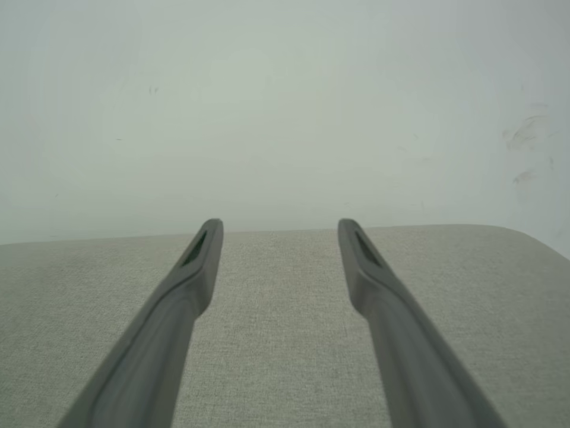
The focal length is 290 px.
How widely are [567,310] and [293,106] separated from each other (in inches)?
19.81

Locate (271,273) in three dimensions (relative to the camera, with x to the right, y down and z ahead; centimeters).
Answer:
(-1.8, 7.6, 37.3)

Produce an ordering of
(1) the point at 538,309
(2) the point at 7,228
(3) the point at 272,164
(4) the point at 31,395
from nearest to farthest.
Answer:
(4) the point at 31,395
(1) the point at 538,309
(3) the point at 272,164
(2) the point at 7,228

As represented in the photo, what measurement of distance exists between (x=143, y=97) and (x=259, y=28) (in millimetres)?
270

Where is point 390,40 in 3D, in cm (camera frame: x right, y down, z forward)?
(19.2, -31.5, 52.3)

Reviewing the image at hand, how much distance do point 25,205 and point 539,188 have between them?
1.212m

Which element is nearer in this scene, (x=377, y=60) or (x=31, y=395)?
(x=31, y=395)

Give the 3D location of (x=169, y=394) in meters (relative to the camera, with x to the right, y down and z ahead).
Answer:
(-0.026, 0.041, 0.065)

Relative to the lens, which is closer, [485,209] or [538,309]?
[538,309]

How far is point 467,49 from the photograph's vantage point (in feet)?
1.713

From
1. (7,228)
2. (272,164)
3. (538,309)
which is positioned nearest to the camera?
(538,309)

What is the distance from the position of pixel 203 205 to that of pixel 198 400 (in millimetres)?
488

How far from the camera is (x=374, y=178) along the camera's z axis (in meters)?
0.625

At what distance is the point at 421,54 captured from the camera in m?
0.530

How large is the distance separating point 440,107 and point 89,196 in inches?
31.52

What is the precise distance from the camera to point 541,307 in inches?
11.88

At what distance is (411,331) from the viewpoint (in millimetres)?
66

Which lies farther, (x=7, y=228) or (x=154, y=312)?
(x=7, y=228)

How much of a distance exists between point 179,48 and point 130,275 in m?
0.432

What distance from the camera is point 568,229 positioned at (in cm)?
65.0

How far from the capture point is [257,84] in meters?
0.563

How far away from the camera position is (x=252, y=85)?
565mm

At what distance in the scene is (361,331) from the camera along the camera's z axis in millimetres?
280
